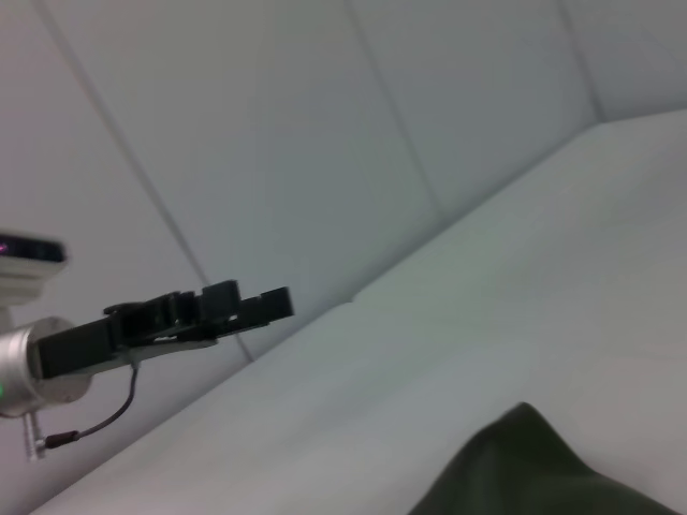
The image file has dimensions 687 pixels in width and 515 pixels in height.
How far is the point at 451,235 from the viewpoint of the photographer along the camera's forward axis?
982 millimetres

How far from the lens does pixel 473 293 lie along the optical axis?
754 millimetres

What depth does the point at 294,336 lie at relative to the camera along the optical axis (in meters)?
0.901

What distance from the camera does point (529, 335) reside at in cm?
61.2

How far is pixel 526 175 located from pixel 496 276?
1.239ft

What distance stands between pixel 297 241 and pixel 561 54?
23.39 inches

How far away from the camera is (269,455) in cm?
62.6

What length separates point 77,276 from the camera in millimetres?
789

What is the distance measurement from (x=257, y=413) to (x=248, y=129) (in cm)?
38.4

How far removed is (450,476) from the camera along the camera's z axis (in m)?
0.460

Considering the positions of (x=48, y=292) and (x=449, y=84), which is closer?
(x=48, y=292)

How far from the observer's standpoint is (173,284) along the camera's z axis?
0.846 metres

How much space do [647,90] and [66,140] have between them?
892mm

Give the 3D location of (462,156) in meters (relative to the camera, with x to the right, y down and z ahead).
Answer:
(0.185, -0.172, 1.067)

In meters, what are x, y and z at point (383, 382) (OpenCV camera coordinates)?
(0.035, 0.123, 0.656)

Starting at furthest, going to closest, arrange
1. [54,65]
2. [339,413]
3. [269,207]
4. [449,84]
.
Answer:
[449,84] → [269,207] → [54,65] → [339,413]

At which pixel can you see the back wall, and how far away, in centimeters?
(269, 129), 89.7 centimeters

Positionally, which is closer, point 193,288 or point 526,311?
point 526,311
